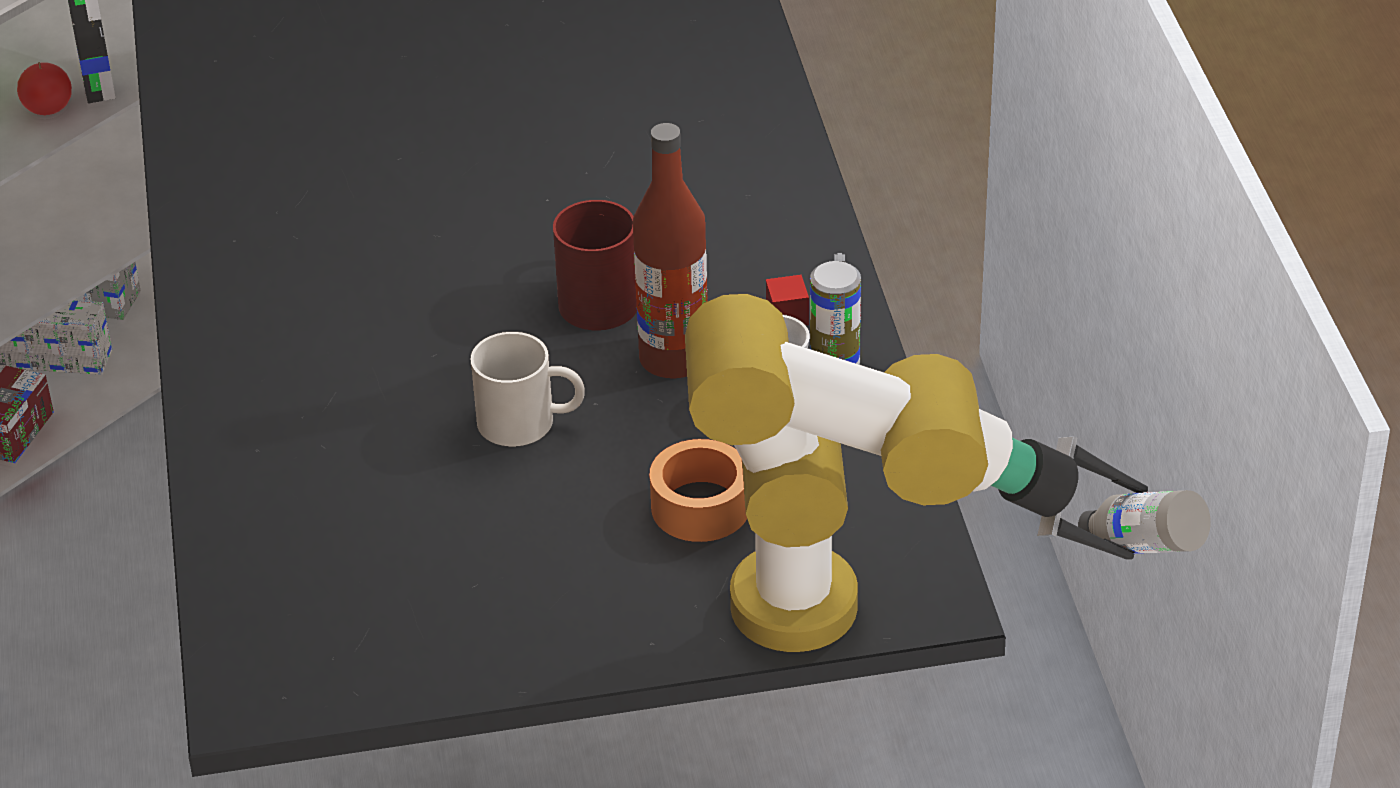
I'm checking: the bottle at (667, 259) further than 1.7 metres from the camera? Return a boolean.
true
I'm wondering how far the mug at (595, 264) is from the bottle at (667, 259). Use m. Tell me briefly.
About 0.14 metres, straight-line.
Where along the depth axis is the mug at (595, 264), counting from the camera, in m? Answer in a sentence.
The depth is 3.32 metres.
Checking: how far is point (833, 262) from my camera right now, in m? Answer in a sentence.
The depth is 3.25 metres.
